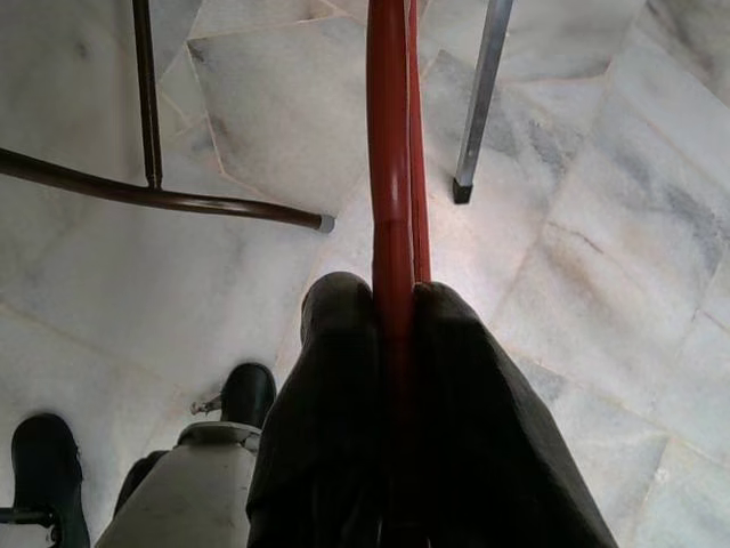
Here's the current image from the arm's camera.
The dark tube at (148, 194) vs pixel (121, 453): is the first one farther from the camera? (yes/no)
no

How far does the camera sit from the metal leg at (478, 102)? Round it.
approximately 60 cm

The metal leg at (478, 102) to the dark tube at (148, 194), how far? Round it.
approximately 41 cm

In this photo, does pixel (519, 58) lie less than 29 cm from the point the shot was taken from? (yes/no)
no

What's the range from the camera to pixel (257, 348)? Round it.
approximately 60 cm

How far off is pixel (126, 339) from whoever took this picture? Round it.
approximately 59 cm

